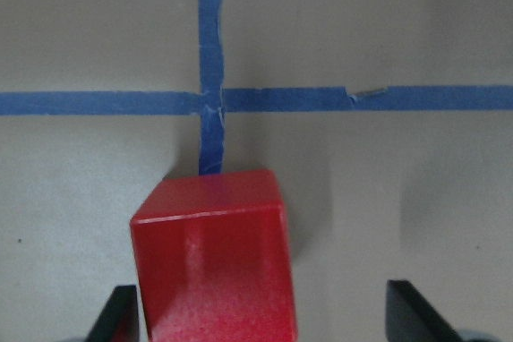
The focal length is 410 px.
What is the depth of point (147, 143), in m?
0.176
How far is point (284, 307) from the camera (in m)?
0.132
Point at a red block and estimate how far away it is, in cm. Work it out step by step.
Location: (209, 234)
Endpoints: (138, 270), (288, 255)
Apparent span = sqrt((288 - 138)**2 + (270 - 255)**2) = 151 px
True span ~ 4.8 cm
Depth = focal length * true span / apparent span = 410 * 4.8 / 151 = 13.0 cm
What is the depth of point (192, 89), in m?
0.171
